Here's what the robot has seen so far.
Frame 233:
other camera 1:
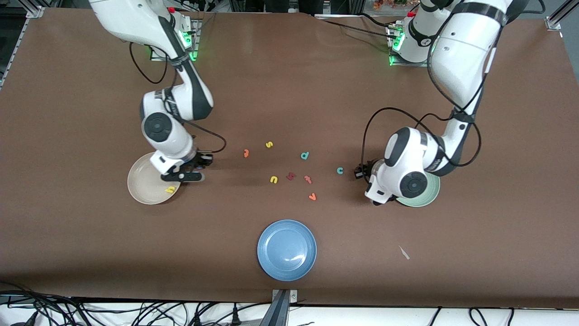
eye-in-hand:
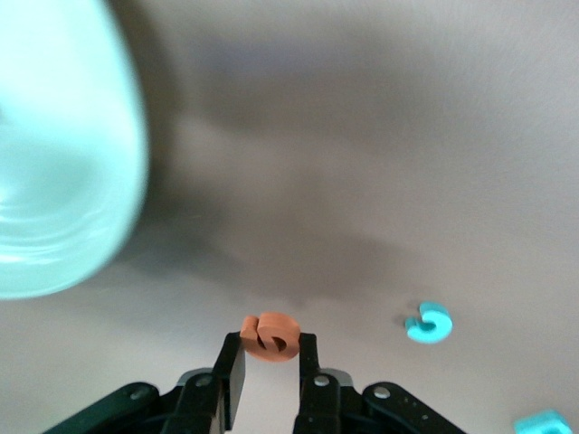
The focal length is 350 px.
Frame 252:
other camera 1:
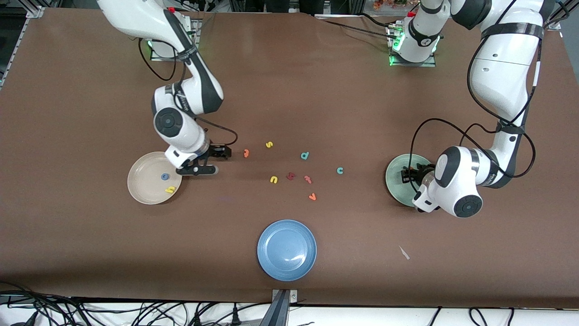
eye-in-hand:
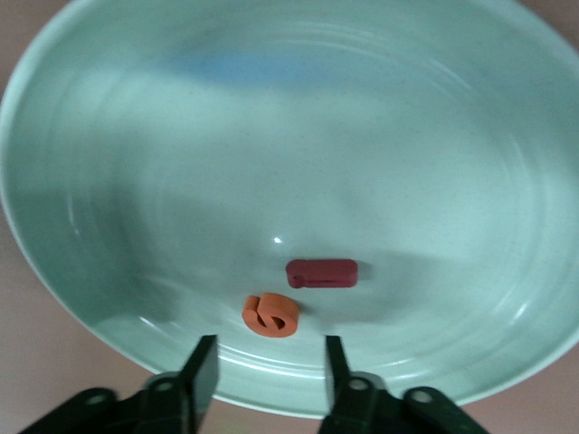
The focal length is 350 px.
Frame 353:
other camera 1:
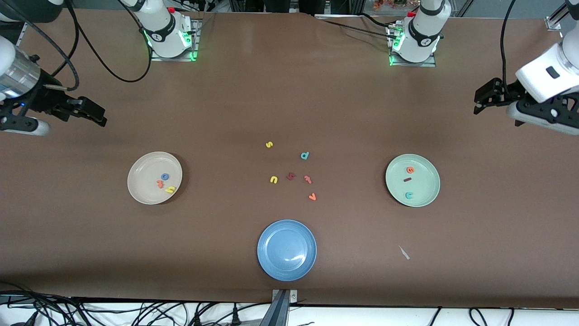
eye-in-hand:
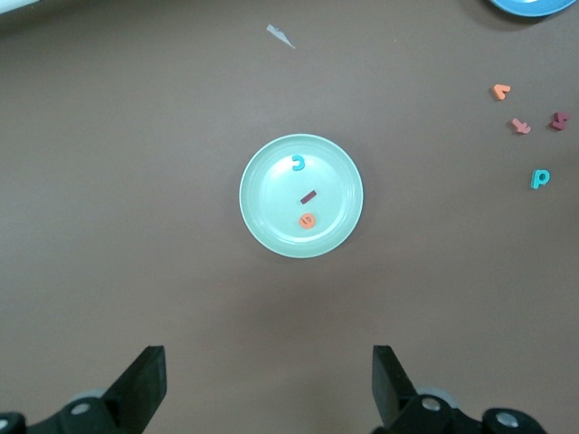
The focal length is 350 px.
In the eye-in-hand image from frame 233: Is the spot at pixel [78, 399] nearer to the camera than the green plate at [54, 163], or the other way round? the green plate at [54, 163]
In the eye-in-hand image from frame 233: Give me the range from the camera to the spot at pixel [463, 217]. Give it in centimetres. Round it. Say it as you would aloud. sixteen centimetres
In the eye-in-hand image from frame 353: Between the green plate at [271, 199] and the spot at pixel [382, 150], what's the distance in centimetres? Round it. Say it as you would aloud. twenty centimetres
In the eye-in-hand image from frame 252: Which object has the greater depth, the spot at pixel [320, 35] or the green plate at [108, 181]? the green plate at [108, 181]
